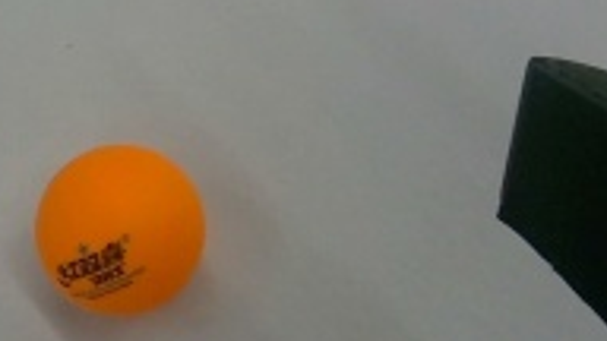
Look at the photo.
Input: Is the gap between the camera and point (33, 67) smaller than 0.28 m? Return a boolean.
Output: true
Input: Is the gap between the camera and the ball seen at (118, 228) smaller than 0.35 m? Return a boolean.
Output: true
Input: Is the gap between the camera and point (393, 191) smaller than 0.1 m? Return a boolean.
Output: false
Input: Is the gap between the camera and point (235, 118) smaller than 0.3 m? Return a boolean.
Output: true
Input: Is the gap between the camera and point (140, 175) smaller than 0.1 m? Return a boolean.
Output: false
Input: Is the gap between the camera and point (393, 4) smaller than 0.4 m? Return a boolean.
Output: true
